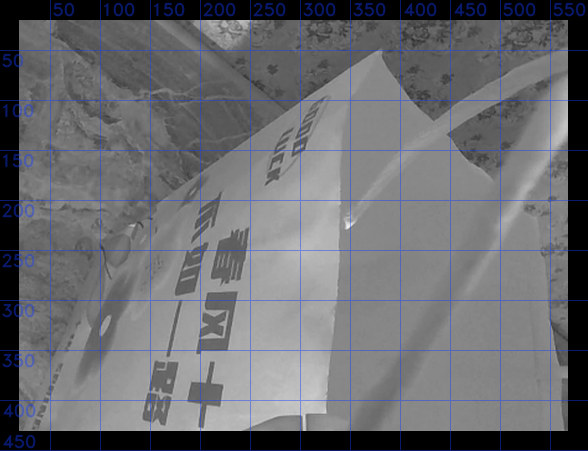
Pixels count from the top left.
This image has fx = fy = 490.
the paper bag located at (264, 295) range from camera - 13.7 centimetres
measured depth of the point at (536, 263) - 21.4 centimetres
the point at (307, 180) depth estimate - 14.6 centimetres
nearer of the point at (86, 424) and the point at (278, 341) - the point at (278, 341)
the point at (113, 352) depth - 21.7 centimetres
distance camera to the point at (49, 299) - 32.0 centimetres
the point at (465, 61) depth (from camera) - 45.9 centimetres
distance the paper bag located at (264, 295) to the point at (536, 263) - 13.9 centimetres
